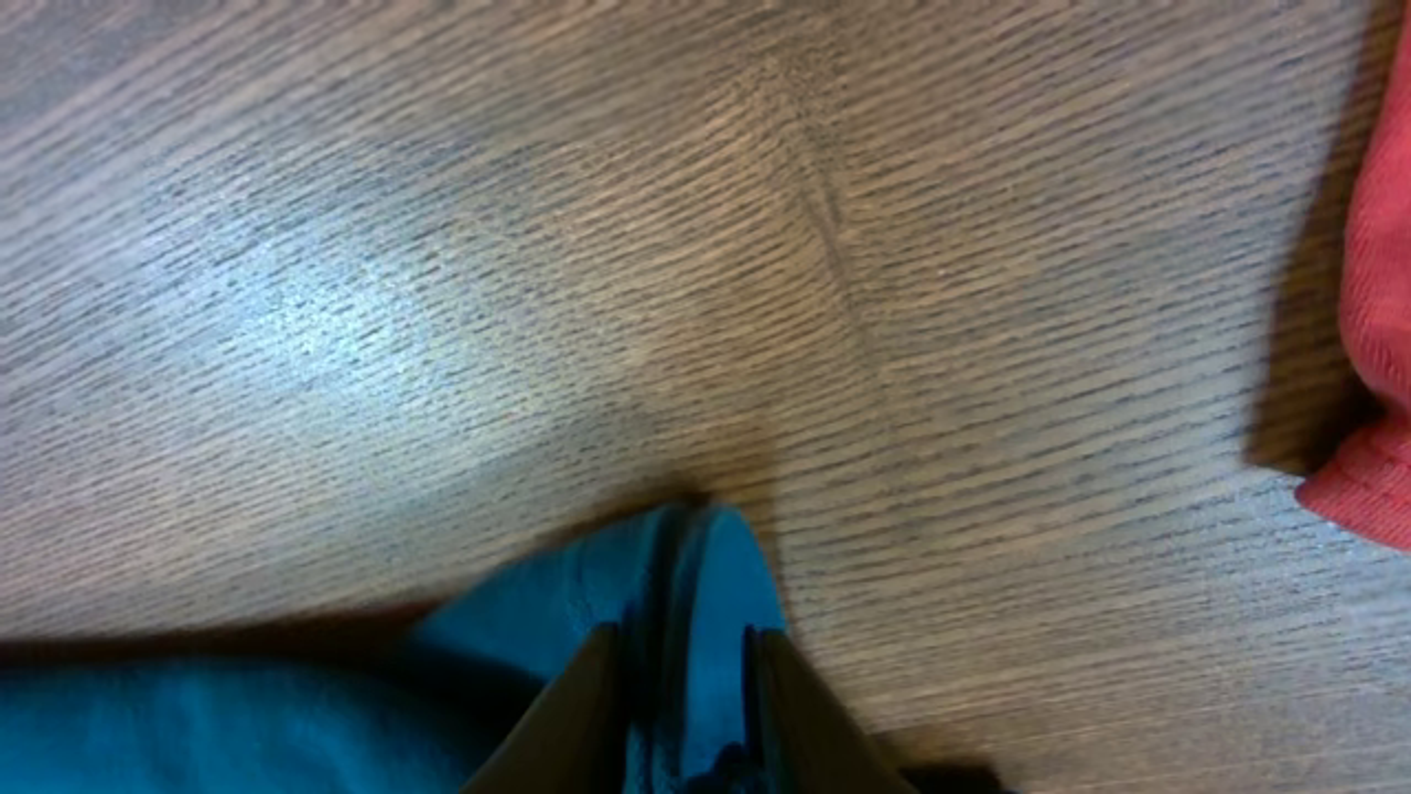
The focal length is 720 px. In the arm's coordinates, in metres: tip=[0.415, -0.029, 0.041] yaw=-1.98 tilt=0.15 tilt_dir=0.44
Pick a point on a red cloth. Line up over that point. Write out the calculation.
Red cloth: pixel (1354, 492)
Spot straight below the gripper: (726, 502)
Gap right in the image ≈ 0.101 m
Gap up in the image ≈ 0.013 m
Image right, in the arm's axes = (cos(yaw), sin(yaw)) = (cos(-1.98), sin(-1.98)) = (-0.398, -0.917)
Image up, in the arm's axes = (-sin(yaw), cos(yaw)) = (0.917, -0.398)
Move = gap right × image right + gap up × image up = 0.101 × (-0.398, -0.917) + 0.013 × (0.917, -0.398) = (-0.028, -0.098) m
New position = tip + move = (0.415, -0.029) + (-0.028, -0.098) = (0.387, -0.127) m
Distance to move = √((-0.028)² + (-0.098)²) = 0.102 m
Lined up before moving (within 0.02 m)? 0.102 ≥ 0.02, so no
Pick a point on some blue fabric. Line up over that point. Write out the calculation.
Blue fabric: pixel (199, 726)
Spot straight below the gripper: (726, 502)
Gap right in the image ≈ -0.131 m
Gap up in the image ≈ -0.073 m
Image right, in the arm's axes = (cos(yaw), sin(yaw)) = (cos(-1.98), sin(-1.98)) = (-0.398, -0.917)
Image up, in the arm's axes = (-sin(yaw), cos(yaw)) = (0.917, -0.398)
Move = gap right × image right + gap up × image up = -0.131 × (-0.398, -0.917) + (-0.073) × (0.917, -0.398) = (-0.015, 0.149) m
New position = tip + move = (0.415, -0.029) + (-0.015, 0.149) = (0.400, 0.120) m
Distance to move = √((-0.015)² + 0.149²) = 0.150 m
Lined up before moving (within 0.02 m)? 0.150 ≥ 0.02, so no
